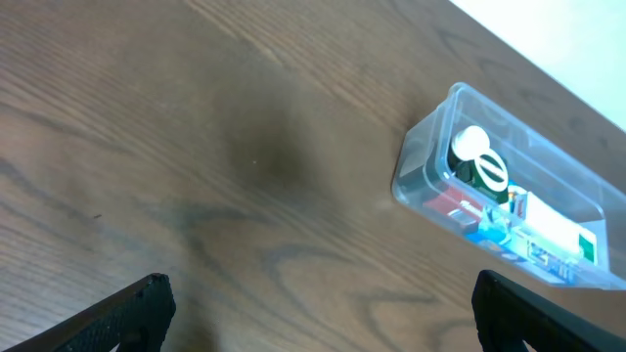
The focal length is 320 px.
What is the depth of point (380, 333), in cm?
33.0
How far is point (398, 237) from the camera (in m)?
0.376
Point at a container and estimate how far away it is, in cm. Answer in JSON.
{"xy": [570, 201], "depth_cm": 45.8}
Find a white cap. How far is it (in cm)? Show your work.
Location: (470, 142)
Edges: (454, 153), (486, 134)
Apparent size = sqrt((486 - 454)^2 + (153 - 134)^2) = 37 px
True size: about 3.6 cm
Distance = focal length * true size / apparent size = 320 * 3.6 / 37 = 31.1 cm
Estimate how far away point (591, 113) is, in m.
0.662
